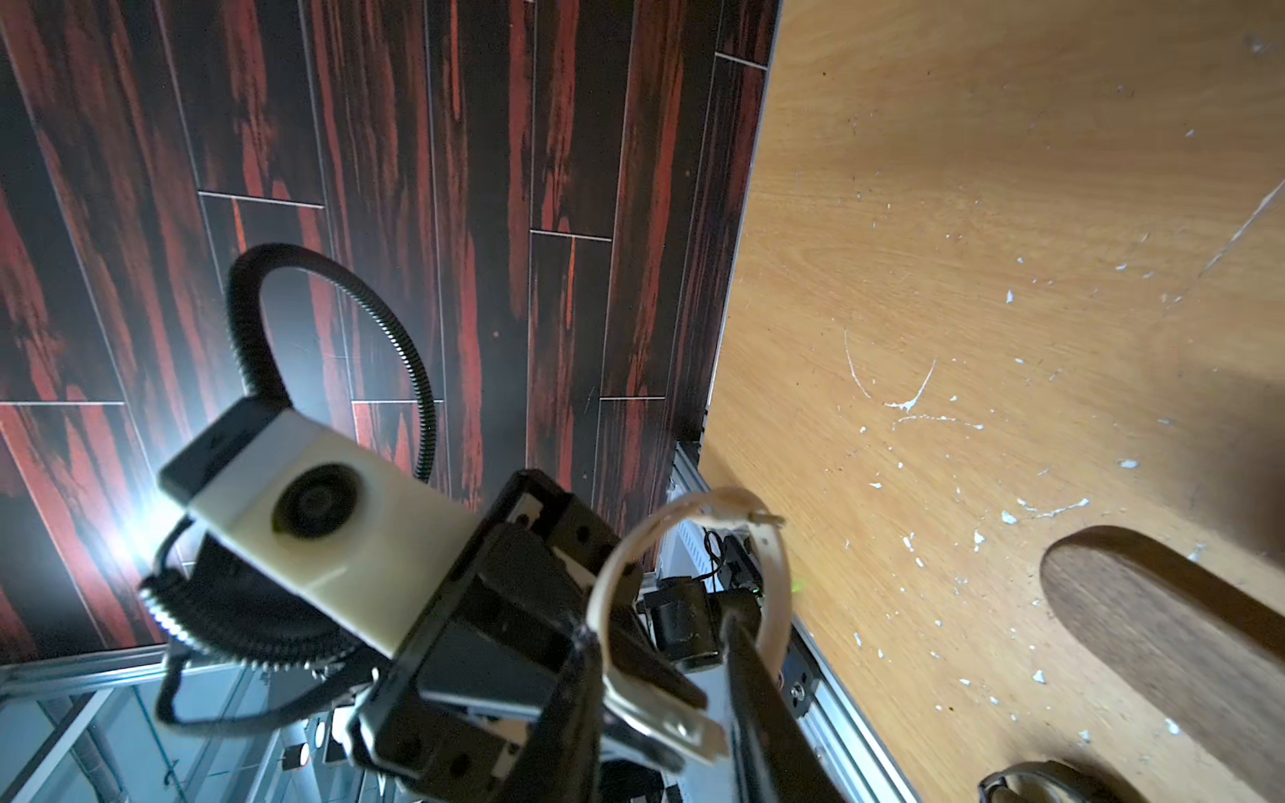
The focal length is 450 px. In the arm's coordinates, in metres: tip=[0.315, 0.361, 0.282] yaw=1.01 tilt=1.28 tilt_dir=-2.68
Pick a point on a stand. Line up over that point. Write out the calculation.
Stand: pixel (1168, 626)
Going straight down, the gripper lands at: (1162, 569)
Error right in the picture ~ 0.000 m
Error up in the picture ~ -0.017 m
Picture right, in the arm's axes = (cos(yaw), sin(yaw)) = (cos(1.01), sin(1.01)) = (0.532, 0.847)
Picture up, in the arm's axes = (-sin(yaw), cos(yaw)) = (-0.847, 0.532)
Move = error right * picture right + error up * picture up = 0.000 * (0.532, 0.847) + (-0.017) * (-0.847, 0.532) = (0.014, -0.009) m
Target = tip + move = (0.315, 0.361) + (0.014, -0.009) = (0.329, 0.352) m
Length of the move = sqrt(0.014**2 + (-0.009)**2) = 0.017 m
Already lined up (within 0.02 m)? 0.017 < 0.02, so yes
